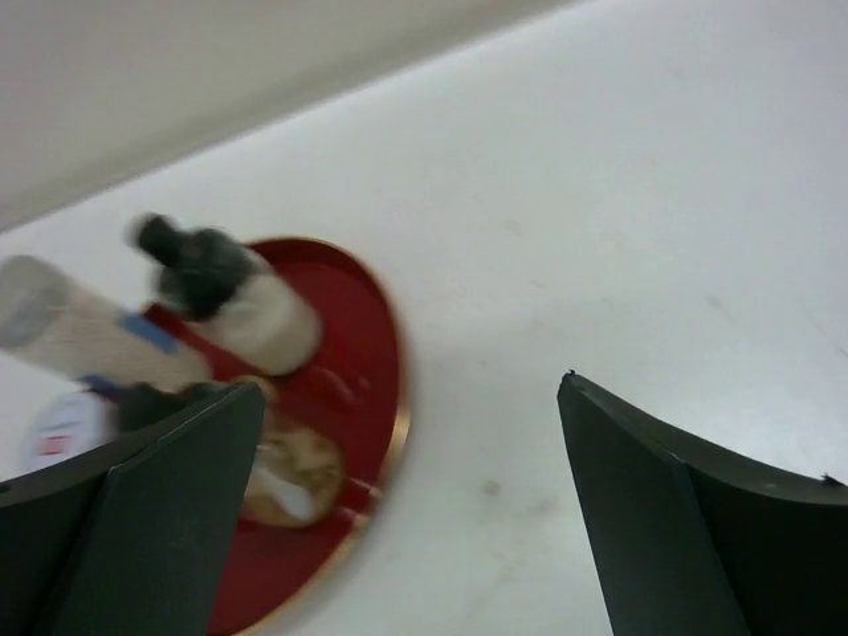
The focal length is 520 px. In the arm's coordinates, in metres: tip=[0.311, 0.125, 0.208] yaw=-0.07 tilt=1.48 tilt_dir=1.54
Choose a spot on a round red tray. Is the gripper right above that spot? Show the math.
Round red tray: at (272, 562)
Spot straight below the gripper: (545, 529)
Offset right in the image ≈ -0.177 m
Offset up in the image ≈ -0.005 m
Image right, in the arm's axes = (cos(yaw), sin(yaw)) = (cos(-0.07), sin(-0.07)) = (0.998, -0.070)
Image up, in the arm's axes = (-sin(yaw), cos(yaw)) = (0.070, 0.998)
Move = offset right × image right + offset up × image up = -0.177 × (0.998, -0.070) + (-0.005) × (0.070, 0.998) = (-0.177, 0.007) m
New position = tip + move = (0.311, 0.125) + (-0.177, 0.007) = (0.134, 0.132) m
Distance to move = √((-0.177)² + 0.007²) = 0.177 m
Lined up (within 0.02 m)? 0.177 ≥ 0.02, so no
